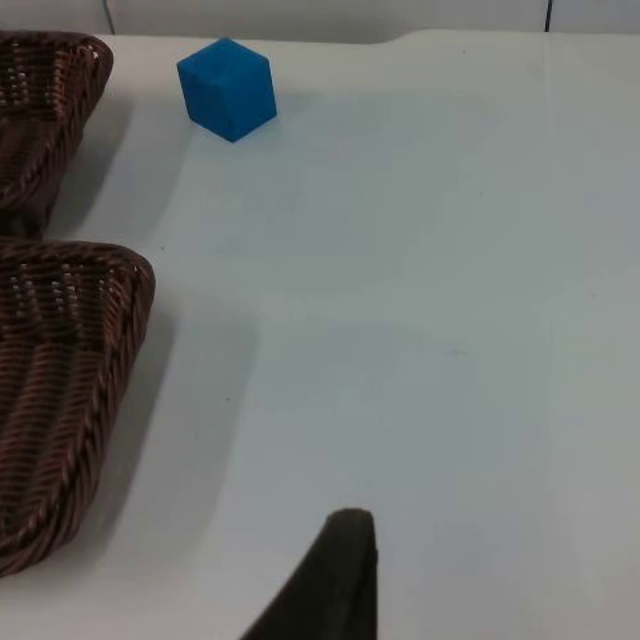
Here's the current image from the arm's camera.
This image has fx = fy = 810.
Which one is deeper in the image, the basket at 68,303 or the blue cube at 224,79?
The blue cube
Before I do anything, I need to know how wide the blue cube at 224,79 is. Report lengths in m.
0.072 metres
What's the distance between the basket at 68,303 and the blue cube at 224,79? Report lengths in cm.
21.8 centimetres
